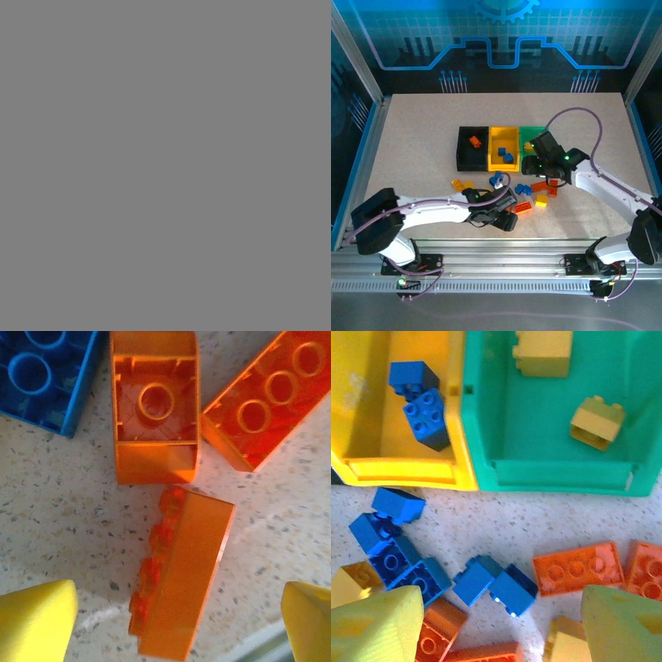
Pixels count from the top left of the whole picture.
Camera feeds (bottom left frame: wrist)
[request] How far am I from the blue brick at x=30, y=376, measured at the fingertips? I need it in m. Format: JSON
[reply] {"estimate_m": 0.098}
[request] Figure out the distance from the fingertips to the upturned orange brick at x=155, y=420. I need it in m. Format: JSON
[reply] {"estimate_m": 0.063}
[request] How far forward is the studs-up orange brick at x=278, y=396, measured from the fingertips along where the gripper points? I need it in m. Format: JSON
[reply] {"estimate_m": 0.048}
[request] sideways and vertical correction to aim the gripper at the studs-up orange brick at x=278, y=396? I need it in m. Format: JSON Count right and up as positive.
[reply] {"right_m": 0.040, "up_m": 0.059}
